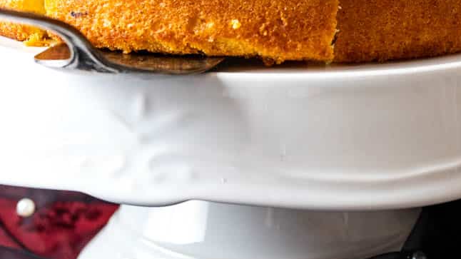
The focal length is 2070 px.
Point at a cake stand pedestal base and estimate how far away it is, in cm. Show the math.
Location: (239, 242)
Edges: (80, 255), (411, 229)
Size in pixels = sqrt((411 - 80)^2 + (255 - 229)^2) = 332 px
True size ≈ 13.5 cm
Depth = focal length * true size / size in pixels = 2070 * 13.5 / 332 = 84.2 cm
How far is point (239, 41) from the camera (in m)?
0.773
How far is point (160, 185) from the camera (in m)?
0.758
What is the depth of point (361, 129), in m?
0.760
